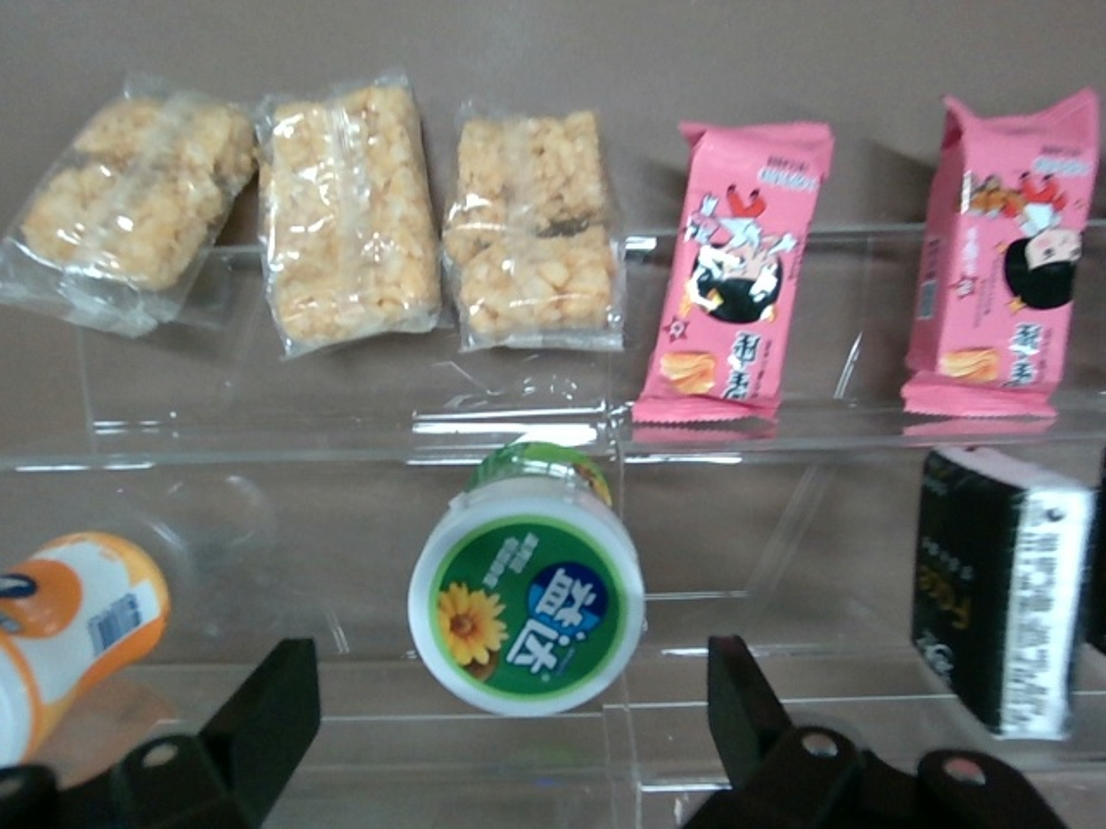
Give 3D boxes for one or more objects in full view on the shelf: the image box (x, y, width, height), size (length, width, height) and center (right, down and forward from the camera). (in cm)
1. clear wrapped rice snack: [442, 111, 182, 240]; [9.7, 7.0, 6.0]; [-0.9, -7.7, 28.0] cm
2. clear wrapped rice snack: [259, 79, 182, 279]; [10.7, 7.1, 5.5]; [-8.5, -8.4, 28.2] cm

